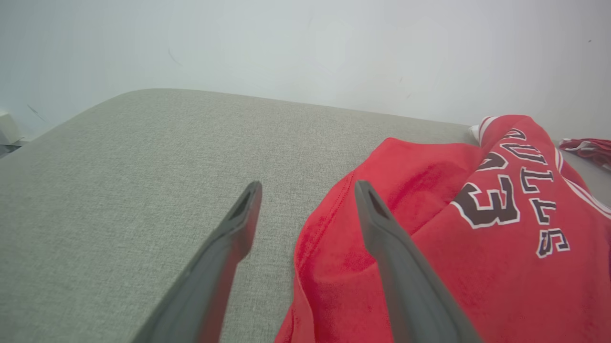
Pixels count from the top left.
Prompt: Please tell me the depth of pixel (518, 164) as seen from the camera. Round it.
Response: Around 22cm.

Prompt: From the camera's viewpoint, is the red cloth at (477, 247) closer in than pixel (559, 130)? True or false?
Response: true

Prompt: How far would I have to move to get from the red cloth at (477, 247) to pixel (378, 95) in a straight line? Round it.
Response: That's roughly 50cm.

